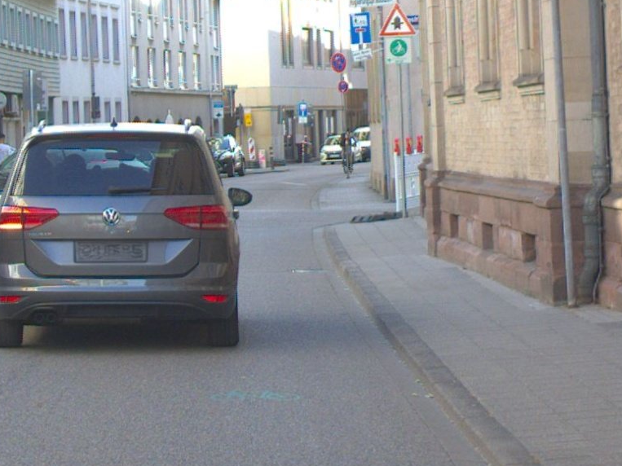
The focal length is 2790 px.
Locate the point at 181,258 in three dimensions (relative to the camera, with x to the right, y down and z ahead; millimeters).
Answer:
(-876, 172, 18829)

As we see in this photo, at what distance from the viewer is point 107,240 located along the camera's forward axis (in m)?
18.8

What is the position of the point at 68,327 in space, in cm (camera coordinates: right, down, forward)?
(-169, 66, 1944)

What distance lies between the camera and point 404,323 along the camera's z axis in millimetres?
21928

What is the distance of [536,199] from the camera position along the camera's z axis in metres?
24.6

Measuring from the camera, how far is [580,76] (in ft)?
71.0

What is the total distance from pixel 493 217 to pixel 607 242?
6642 millimetres

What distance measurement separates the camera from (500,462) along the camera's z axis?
1285 cm

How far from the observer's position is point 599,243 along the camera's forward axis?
2152 centimetres

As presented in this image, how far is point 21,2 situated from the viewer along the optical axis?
76167mm

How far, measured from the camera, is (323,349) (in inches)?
774

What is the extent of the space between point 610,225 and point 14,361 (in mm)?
5265

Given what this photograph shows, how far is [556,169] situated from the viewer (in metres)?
23.8

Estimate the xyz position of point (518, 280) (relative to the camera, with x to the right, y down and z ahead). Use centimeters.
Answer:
(185, 43, 2523)
